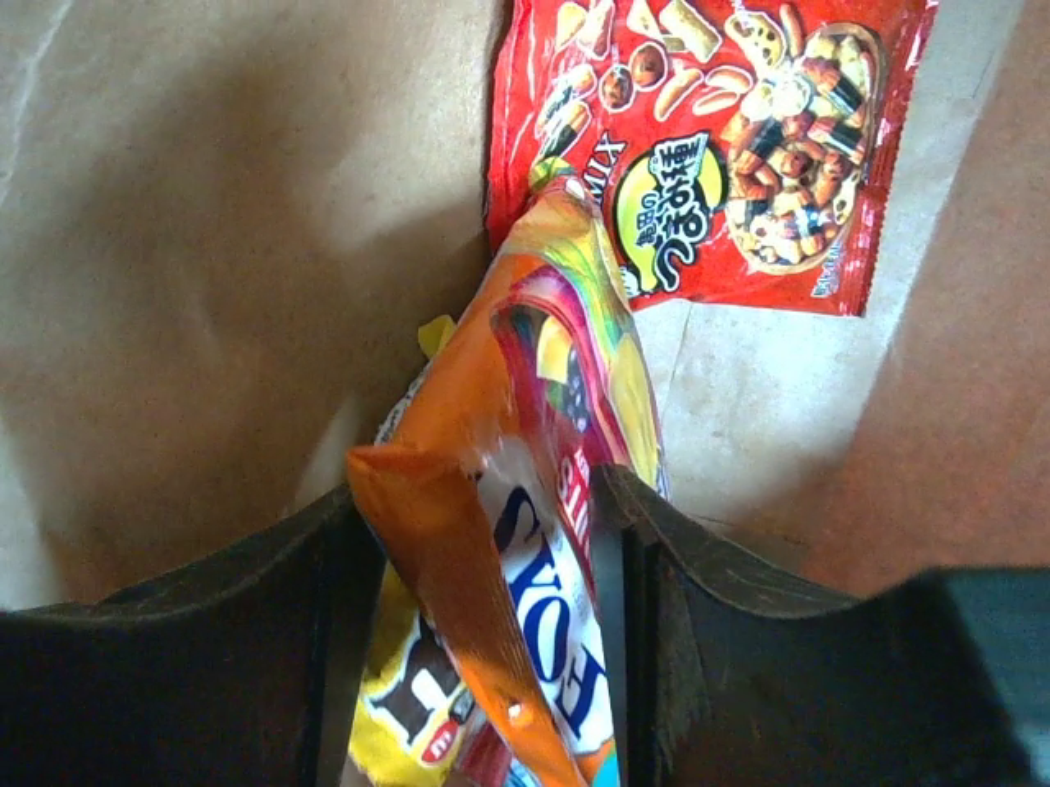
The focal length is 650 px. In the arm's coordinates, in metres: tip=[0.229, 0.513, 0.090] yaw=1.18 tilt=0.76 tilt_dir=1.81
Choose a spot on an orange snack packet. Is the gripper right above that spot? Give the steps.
Orange snack packet: pixel (525, 558)
Spot straight below the gripper: (491, 472)
Offset right in the picture ≈ -0.012 m (measured parallel to the ground, though from here the point appears right of the landing spot)
Offset up in the picture ≈ 0.000 m
Picture right, in the arm's axes = (cos(yaw), sin(yaw)) = (cos(1.18), sin(1.18)) = (0.381, 0.925)
Picture up, in the arm's axes = (-sin(yaw), cos(yaw)) = (-0.925, 0.381)
Move = offset right · picture right + offset up · picture up = -0.012 · (0.381, 0.925) + 0.000 · (-0.925, 0.381) = (-0.005, -0.011) m
New position = tip + move = (0.229, 0.513) + (-0.005, -0.011) = (0.224, 0.502) m
Length of the move = √((-0.005)² + (-0.011)²) = 0.012 m
Lined up (within 0.02 m)? 0.012 < 0.02, so yes
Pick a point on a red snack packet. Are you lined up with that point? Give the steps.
Red snack packet: pixel (722, 131)
Spot straight below the gripper: (491, 472)
Offset right in the picture ≈ 0.101 m
Offset up in the picture ≈ 0.069 m
Picture right, in the arm's axes = (cos(yaw), sin(yaw)) = (cos(1.18), sin(1.18)) = (0.381, 0.925)
Picture up, in the arm's axes = (-sin(yaw), cos(yaw)) = (-0.925, 0.381)
Move = offset right · picture right + offset up · picture up = 0.101 · (0.381, 0.925) + 0.069 · (-0.925, 0.381) = (-0.025, 0.120) m
New position = tip + move = (0.229, 0.513) + (-0.025, 0.120) = (0.204, 0.633) m
Length of the move = √((-0.025)² + 0.120²) = 0.123 m
Lined up (within 0.02 m)? 0.123 ≥ 0.02, so no
